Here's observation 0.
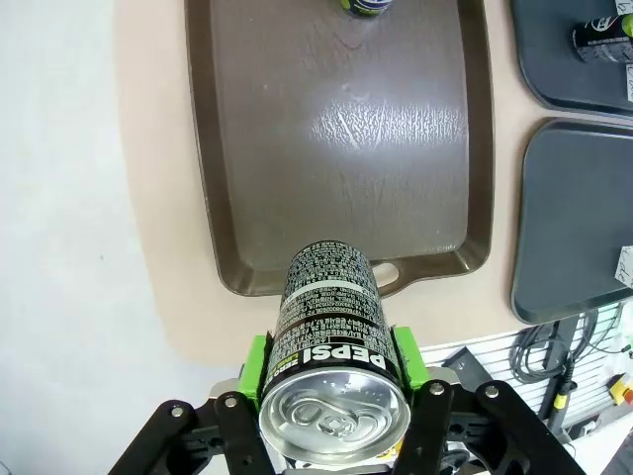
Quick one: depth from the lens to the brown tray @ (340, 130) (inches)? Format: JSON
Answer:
{"answer_in": 13.2}
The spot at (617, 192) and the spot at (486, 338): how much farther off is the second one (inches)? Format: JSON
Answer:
{"answer_in": 9.8}
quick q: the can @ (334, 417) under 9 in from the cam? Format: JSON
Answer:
{"answer": true}
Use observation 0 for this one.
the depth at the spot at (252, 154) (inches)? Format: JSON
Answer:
{"answer_in": 13.4}
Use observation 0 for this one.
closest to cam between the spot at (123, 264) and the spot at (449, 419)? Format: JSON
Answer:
{"answer": "spot at (449, 419)"}
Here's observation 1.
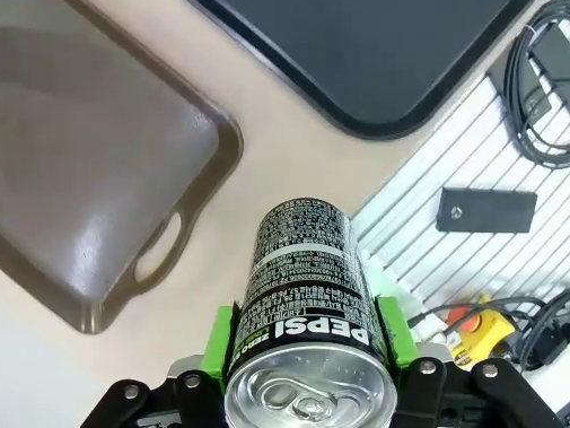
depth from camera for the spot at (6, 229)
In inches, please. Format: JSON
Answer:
{"answer_in": 14.8}
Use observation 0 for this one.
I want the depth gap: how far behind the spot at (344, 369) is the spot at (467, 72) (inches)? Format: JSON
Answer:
{"answer_in": 8.4}
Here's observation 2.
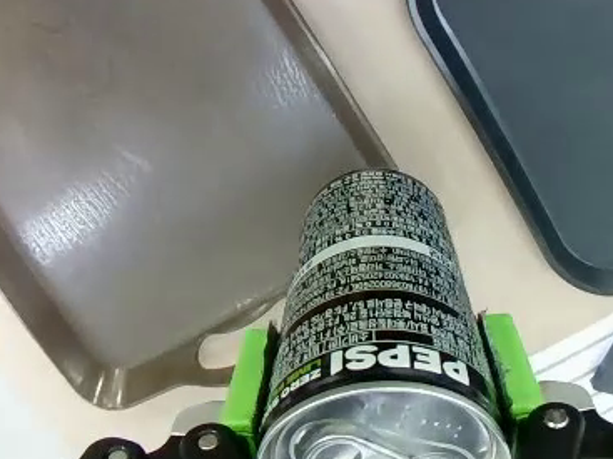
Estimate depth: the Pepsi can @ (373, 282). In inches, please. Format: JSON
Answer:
{"answer_in": 5.2}
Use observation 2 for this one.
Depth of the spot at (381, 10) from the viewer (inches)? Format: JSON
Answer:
{"answer_in": 12.6}
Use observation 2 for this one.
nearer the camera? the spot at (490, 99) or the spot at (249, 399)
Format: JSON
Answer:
{"answer": "spot at (249, 399)"}
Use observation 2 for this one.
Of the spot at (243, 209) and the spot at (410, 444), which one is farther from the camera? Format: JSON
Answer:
{"answer": "spot at (243, 209)"}
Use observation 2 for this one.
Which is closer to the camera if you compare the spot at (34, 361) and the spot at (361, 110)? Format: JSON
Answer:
{"answer": "spot at (361, 110)"}
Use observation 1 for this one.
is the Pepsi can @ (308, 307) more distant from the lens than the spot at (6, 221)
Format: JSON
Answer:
{"answer": false}
